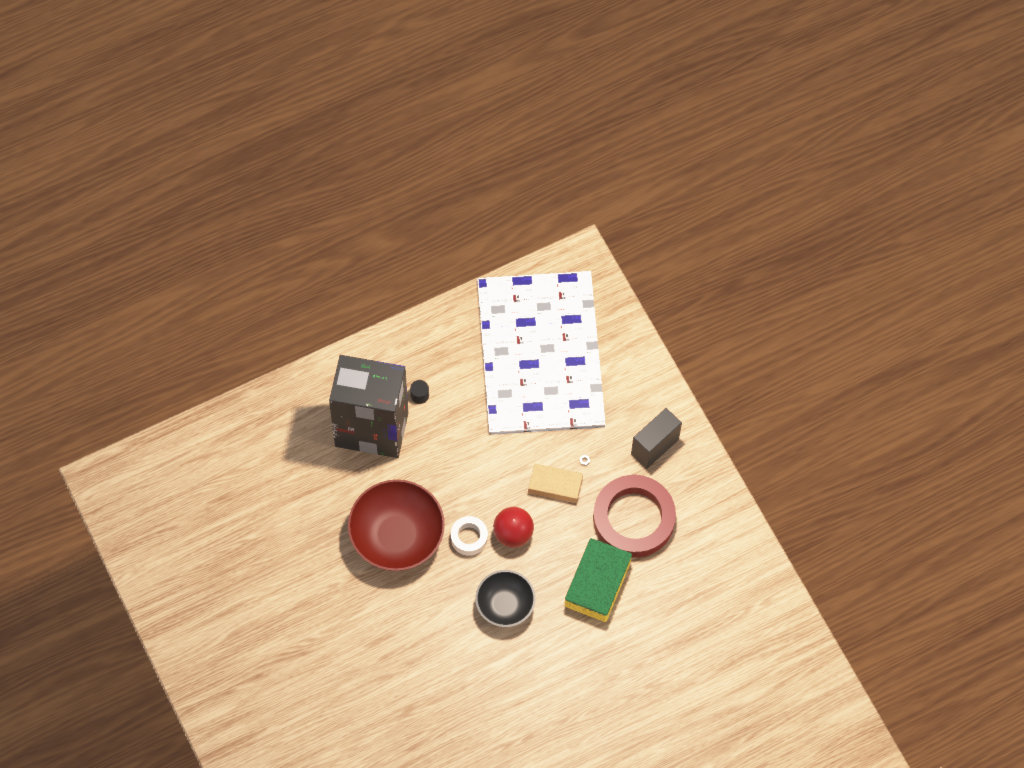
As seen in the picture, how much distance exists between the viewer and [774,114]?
5.070m

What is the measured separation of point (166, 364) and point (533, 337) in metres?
1.102

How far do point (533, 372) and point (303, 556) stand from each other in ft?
1.387

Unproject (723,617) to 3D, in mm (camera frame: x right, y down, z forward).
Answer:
(292, 322, 3813)

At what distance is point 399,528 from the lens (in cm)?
385.5

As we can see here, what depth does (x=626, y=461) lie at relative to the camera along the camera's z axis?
153.62 inches

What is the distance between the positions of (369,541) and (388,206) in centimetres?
126.6

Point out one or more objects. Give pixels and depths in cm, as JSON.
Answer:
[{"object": "bowl", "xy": [505, 598], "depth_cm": 381.6}]

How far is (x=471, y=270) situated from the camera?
4.939 metres

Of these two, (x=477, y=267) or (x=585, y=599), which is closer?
(x=585, y=599)

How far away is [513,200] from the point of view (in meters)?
4.995

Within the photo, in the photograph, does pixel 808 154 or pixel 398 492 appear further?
pixel 808 154

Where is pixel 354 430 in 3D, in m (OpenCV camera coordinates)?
(-0.219, 0.065, 3.833)

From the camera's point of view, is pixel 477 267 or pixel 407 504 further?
pixel 477 267

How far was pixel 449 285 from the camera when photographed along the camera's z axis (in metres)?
4.927

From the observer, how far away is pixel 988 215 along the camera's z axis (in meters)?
4.993

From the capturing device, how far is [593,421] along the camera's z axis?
3.914 m

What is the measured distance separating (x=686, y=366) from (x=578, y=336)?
0.930m
